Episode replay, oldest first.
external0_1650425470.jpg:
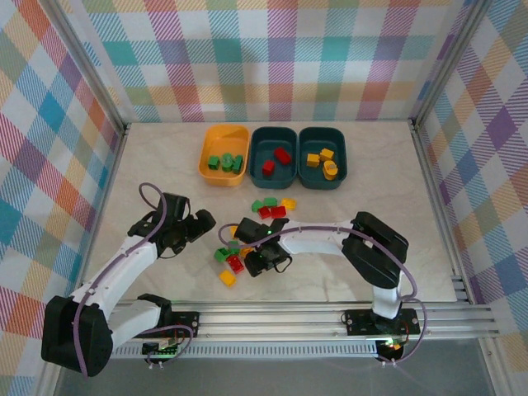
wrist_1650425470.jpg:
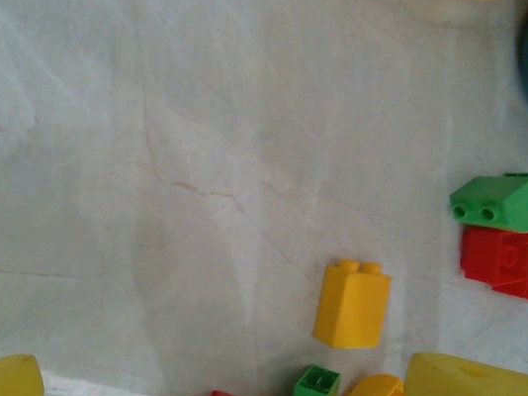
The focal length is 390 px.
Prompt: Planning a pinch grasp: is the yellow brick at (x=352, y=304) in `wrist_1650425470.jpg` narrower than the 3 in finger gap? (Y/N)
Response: Y

